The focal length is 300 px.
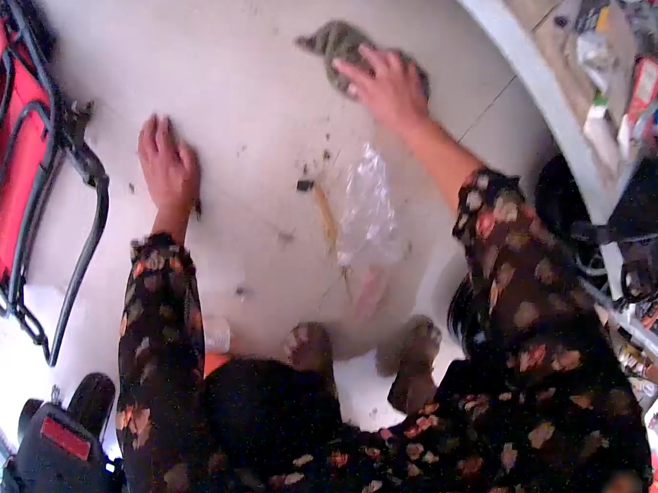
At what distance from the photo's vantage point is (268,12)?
407 mm

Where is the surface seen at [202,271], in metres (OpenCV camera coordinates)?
(-0.239, 0.045, 0.525)

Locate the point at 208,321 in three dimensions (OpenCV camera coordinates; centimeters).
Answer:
(-24.7, 15.0, 55.7)

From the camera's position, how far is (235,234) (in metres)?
0.508

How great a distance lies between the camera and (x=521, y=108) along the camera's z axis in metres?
0.418

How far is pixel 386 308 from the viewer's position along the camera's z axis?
2.050 ft

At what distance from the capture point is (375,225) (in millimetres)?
522

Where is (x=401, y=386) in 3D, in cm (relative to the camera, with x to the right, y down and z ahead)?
(17.5, 34.9, 66.9)

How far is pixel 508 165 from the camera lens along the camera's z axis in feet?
1.532

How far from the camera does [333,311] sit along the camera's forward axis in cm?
59.7

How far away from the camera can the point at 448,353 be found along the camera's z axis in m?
0.634

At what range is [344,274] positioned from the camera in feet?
1.847
